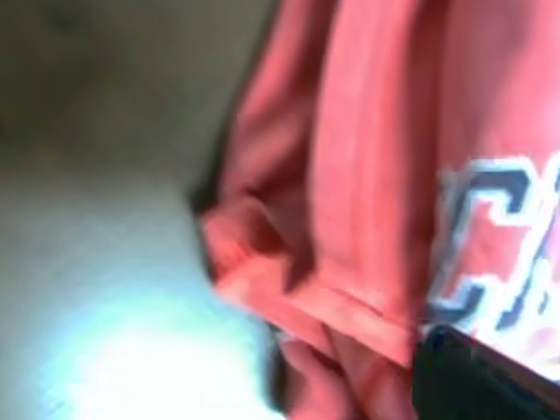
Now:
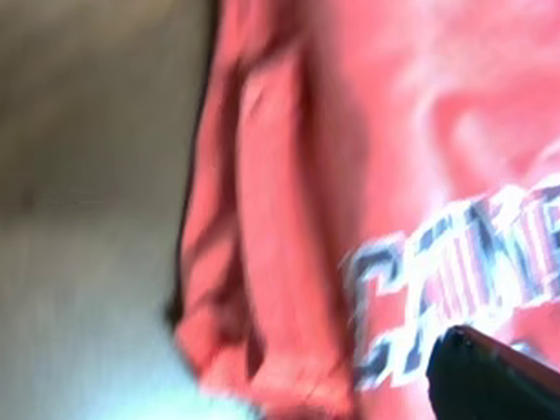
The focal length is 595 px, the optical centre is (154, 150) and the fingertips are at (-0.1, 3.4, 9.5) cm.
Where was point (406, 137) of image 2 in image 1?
out of view
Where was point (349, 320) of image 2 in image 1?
[434, 249]
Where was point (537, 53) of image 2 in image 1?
out of view
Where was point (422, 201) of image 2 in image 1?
out of view
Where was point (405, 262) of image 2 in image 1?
[532, 194]
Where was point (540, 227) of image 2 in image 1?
out of view
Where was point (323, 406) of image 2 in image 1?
[374, 345]
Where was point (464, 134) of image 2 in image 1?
out of view
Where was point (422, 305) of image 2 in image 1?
[538, 253]
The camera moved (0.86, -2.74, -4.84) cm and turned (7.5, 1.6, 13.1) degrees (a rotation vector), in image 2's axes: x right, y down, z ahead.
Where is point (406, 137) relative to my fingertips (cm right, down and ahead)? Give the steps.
Match in image 1: out of view, so can't triangulate
Depth ≈ 20.4 cm
Right of the camera = (x − centre x) × depth / focal length = (406 − 154) × 20.4 / 595 = 8.6 cm
Down from the camera = (y − centre y) × depth / focal length = (137 − 150) × 20.4 / 595 = -0.4 cm
From the fingertips = (right, down, depth) − fingertips = (8.6, -0.4, 20.4) − (-0.1, 3.4, 9.5) = (8.7, -3.8, 10.9) cm
Would closing now pinch that exact spot? no
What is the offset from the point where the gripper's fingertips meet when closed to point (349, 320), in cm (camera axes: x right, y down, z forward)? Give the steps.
Match in image 1: (434, 249)
Lens distortion: small
Without the rotation = (434, 249) rotated by (-7.5, -1.6, -13.1) degrees = (444, 263)
Shift in x = 444 − 349 = 95 px
Pixels from centre = 444 − 154 = 290 px
Depth = (focal length × move right − pixels from centre × move ahead) / shift = (595 × 0.86 − 290 × (-4.84)) / 95 = (511.7 − (-1403.6)) / 95 = 1915.3 / 95 = 20.2 cm
Right of the camera = (x − centre x) × depth / focal length = (349 − 154) × 20.2 / 595 = 6.6 cm
Down from the camera = (y − centre y) × depth / focal length = (320 − 150) × 20.2 / 595 = 5.8 cm
From the fingertips = (right, down, depth) − fingertips = (6.6, 5.8, 20.2) − (-0.1, 3.4, 9.5) = (6.7, 2.4, 10.7) cm
Would closing now pinch that exact spot? no
